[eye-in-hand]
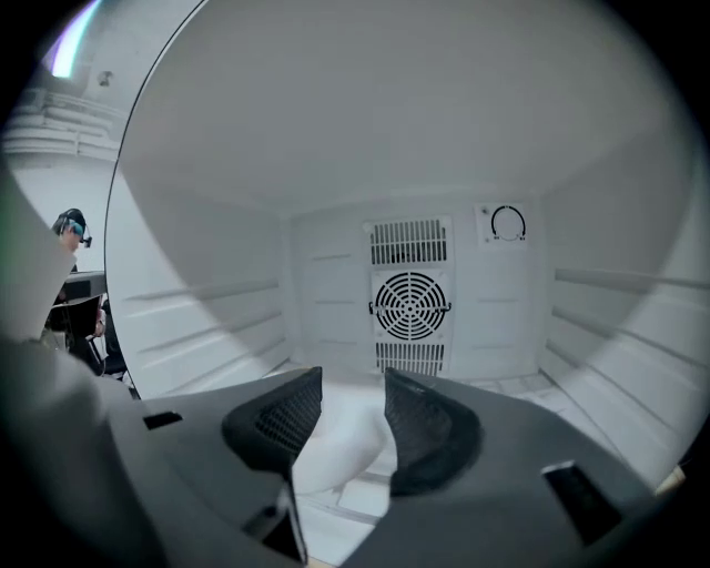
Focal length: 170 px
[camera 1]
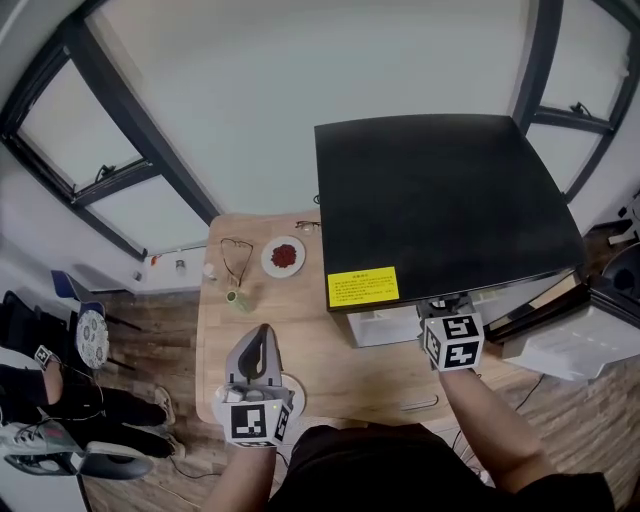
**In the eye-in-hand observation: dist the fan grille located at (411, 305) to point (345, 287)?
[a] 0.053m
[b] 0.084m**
b

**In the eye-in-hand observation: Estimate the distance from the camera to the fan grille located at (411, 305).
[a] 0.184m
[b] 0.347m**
a

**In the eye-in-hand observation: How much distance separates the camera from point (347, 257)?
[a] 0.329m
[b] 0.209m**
b

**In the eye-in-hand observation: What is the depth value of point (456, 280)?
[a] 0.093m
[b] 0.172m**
b

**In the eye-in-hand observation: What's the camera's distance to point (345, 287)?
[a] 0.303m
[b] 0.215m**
b

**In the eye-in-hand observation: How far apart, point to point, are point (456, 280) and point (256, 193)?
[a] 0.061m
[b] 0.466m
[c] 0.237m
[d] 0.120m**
c

